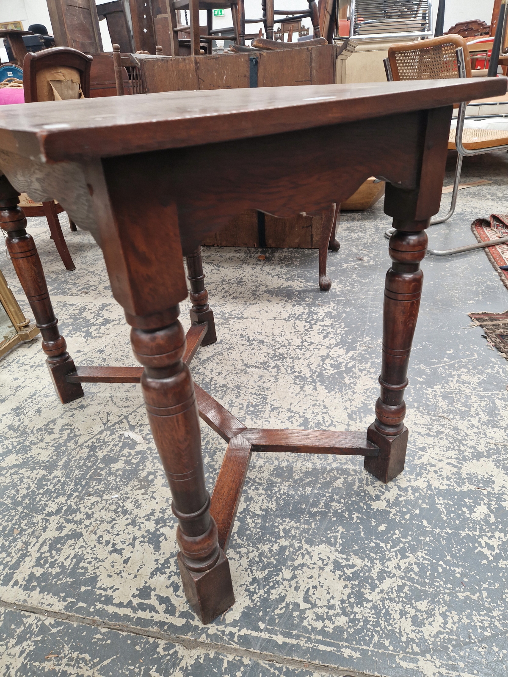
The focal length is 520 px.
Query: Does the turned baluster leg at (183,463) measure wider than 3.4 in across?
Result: no
